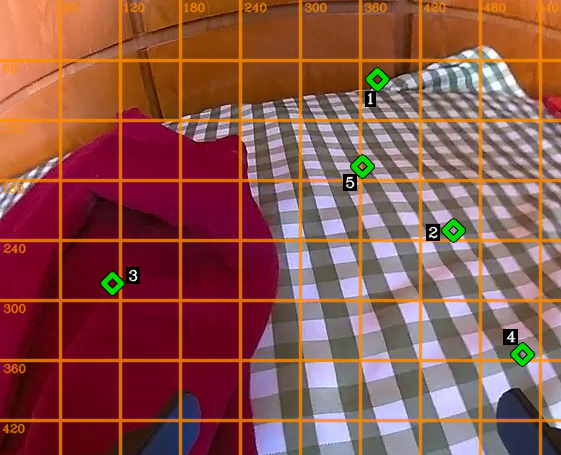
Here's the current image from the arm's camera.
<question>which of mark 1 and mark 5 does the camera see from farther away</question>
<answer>In this photo, of mark 1 and mark 5, the more distant one is mark 1.</answer>
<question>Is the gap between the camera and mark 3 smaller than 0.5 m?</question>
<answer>yes</answer>
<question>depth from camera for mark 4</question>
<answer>Looking through the camera, mark 4 is about 0.148 m away.</answer>
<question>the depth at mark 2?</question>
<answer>In this image, the depth of mark 2 is roughly 0.241 m.</answer>
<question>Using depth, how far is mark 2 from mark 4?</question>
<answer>A string stretched from mark 2 to mark 4 would measure 0.113 m.</answer>
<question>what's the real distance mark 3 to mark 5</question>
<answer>The actual distance between mark 3 and mark 5 is close to 0.234 m.</answer>
